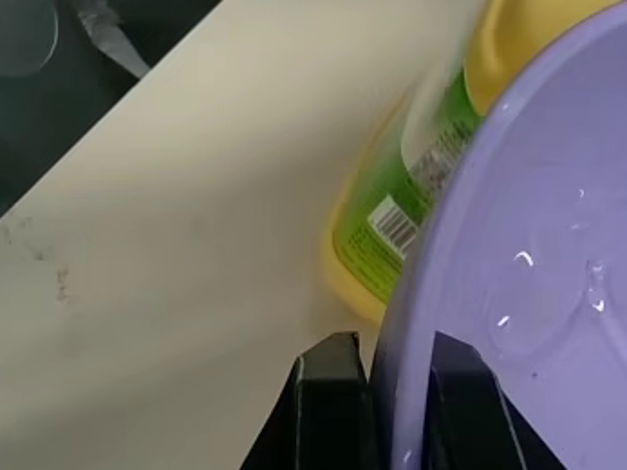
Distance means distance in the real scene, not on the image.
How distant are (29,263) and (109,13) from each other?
78.2 cm

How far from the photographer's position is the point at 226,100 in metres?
0.295

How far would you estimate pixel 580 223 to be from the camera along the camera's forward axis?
4.95 inches

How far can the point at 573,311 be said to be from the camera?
130 millimetres

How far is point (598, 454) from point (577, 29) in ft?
0.263

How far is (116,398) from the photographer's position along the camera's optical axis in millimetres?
242

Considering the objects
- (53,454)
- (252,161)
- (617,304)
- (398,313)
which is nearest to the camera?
(398,313)

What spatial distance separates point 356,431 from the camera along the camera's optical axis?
67mm

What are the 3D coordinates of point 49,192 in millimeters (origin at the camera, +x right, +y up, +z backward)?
(-92, 14, -255)

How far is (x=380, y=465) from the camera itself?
7.0cm

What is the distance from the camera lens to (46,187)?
0.836 ft

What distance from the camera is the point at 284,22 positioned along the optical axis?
1.051 ft

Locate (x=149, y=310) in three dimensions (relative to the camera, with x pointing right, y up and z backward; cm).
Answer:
(-5.8, -2.7, -25.6)

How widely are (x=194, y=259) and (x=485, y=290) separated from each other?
16.4cm

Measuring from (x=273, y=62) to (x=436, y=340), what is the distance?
248 mm

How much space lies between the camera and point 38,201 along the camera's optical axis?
25.2cm

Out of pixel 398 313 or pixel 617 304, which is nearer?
pixel 398 313

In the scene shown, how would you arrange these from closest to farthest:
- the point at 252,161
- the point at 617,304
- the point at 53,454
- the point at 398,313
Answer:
the point at 398,313 < the point at 617,304 < the point at 53,454 < the point at 252,161

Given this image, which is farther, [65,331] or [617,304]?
[65,331]

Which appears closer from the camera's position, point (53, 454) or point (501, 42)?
point (501, 42)

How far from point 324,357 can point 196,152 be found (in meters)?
0.213

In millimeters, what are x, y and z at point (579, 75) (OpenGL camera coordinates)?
(37, 22, -99)

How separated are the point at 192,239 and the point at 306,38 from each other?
0.110m
